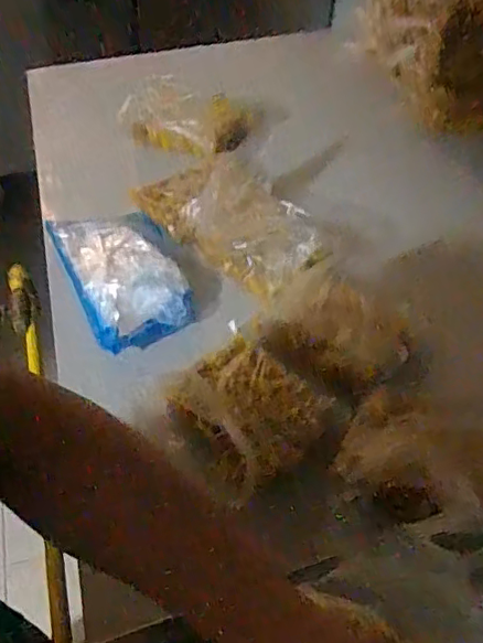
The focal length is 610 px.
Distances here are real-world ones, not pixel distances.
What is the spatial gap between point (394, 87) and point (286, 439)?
2.083ft

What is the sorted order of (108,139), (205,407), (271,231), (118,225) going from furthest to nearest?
(108,139), (118,225), (271,231), (205,407)

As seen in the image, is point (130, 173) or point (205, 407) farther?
point (130, 173)

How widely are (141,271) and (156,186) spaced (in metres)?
0.189

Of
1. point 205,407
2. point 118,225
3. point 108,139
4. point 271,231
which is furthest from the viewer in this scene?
point 108,139

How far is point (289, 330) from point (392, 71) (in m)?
0.523

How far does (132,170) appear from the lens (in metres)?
0.999

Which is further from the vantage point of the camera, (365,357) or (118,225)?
(118,225)

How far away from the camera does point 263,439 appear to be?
1.960ft

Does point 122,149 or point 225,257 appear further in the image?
point 122,149

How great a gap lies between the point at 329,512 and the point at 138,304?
12.67 inches

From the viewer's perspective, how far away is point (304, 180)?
0.925m

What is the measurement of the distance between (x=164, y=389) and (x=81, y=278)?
206mm

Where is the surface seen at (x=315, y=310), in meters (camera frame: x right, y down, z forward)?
(0.078, -0.010, 0.680)

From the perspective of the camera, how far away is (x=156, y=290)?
0.706 metres

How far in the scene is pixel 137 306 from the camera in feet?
2.346

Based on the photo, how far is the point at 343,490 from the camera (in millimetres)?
557

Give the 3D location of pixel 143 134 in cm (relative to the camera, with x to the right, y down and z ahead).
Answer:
(-15.0, -27.8, 95.3)

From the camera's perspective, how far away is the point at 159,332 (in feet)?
2.402

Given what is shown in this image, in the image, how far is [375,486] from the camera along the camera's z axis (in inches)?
21.72

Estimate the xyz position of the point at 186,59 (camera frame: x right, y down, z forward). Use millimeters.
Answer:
(-102, -458, 1146)

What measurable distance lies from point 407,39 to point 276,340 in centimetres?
57.0

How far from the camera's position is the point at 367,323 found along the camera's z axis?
69.7 cm
